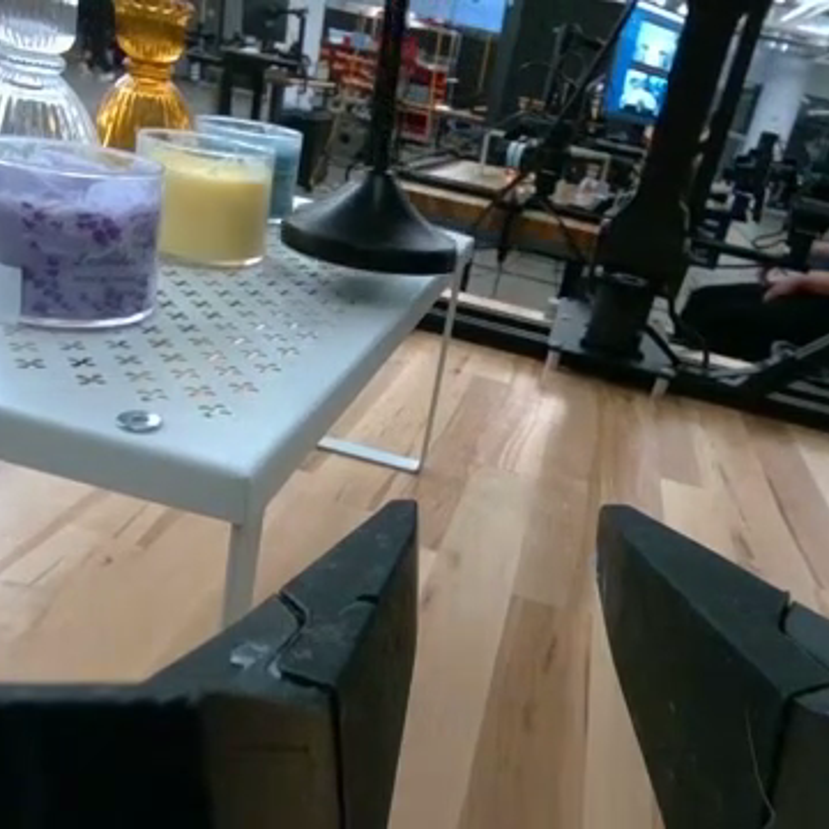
1. So how far away from us is the purple candle jar at (61, 199) in this picture? Roughly is fine.
About 20 cm from the camera.
2. To get the tool pointing straight at the purple candle jar at (61, 199), which way do I go and by how much? Roughly is fine.
Slide 12 cm left and 4 cm up.
